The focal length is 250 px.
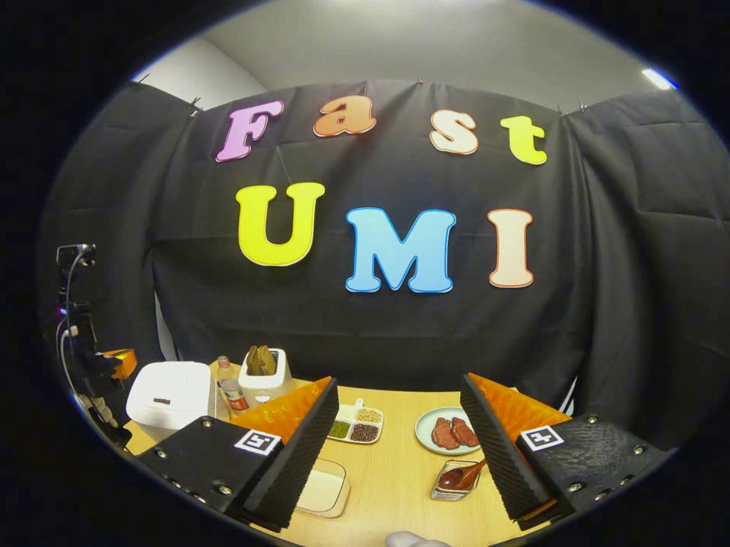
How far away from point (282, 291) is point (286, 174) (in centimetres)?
45.9

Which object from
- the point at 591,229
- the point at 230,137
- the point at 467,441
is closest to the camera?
the point at 467,441

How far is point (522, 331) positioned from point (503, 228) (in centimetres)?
42.9

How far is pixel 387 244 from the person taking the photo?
0.764 meters

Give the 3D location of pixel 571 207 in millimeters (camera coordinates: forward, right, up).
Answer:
(672, 798, 311)

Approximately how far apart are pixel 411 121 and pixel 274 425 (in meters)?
0.974

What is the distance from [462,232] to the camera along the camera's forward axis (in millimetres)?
741

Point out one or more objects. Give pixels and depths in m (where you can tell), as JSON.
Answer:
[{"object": "rice cooker", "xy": [167, 390]}, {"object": "small bottle", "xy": [232, 390], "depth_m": 0.489}, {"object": "white toaster", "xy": [262, 372], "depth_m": 0.550}, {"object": "small clear holder", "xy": [449, 494]}]

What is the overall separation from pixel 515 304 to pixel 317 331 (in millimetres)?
699

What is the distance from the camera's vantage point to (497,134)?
697 millimetres

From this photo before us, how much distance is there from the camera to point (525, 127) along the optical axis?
2.206 feet

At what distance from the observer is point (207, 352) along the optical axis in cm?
76.3

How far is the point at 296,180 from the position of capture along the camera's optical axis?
0.764 m

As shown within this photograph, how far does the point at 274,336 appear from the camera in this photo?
31.82 inches

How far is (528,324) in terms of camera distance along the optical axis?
2.360ft

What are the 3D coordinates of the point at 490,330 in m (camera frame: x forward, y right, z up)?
(0.743, 0.431, -0.224)

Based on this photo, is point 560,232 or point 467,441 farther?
point 560,232
